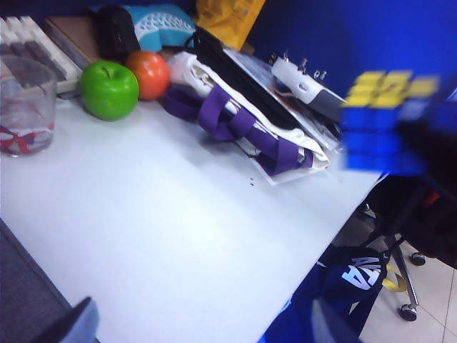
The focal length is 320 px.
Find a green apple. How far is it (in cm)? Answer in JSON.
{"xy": [108, 86], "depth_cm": 44.4}
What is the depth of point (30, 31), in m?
0.470
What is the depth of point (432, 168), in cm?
22.3
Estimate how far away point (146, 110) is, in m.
0.538
